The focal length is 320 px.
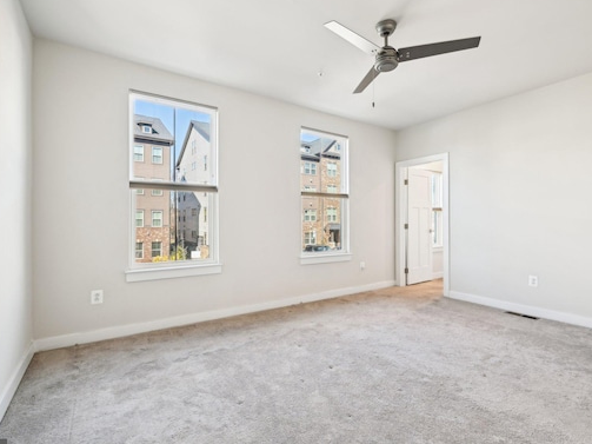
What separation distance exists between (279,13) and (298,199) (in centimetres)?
238

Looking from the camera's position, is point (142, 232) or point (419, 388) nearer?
point (419, 388)

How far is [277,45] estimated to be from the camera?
2.89 metres

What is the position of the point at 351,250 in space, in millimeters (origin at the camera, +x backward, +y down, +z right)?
(-5004, 435, 872)

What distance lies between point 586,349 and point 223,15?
4.26 metres

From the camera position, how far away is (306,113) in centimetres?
451

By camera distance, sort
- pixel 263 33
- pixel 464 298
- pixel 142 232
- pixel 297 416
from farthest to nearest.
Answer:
pixel 464 298 → pixel 142 232 → pixel 263 33 → pixel 297 416

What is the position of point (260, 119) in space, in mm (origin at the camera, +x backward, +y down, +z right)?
(-4079, -1324, -452)

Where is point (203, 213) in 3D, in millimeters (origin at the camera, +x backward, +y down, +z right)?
(-3776, -104, -1093)

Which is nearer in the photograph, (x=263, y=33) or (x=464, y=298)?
(x=263, y=33)

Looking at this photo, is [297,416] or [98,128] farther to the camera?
[98,128]

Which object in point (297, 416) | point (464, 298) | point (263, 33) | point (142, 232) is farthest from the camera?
point (464, 298)

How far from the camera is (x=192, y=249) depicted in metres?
3.71

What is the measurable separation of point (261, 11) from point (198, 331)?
300cm

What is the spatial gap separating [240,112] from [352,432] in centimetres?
345

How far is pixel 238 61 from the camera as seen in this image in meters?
3.21

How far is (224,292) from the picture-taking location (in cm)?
381

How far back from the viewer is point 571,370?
8.05 feet

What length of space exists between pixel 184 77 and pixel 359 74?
1.94 m

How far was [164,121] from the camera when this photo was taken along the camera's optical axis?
3.53 m

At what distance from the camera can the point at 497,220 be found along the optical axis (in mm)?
4211

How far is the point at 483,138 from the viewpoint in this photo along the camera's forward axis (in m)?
4.33

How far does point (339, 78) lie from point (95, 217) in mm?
2897
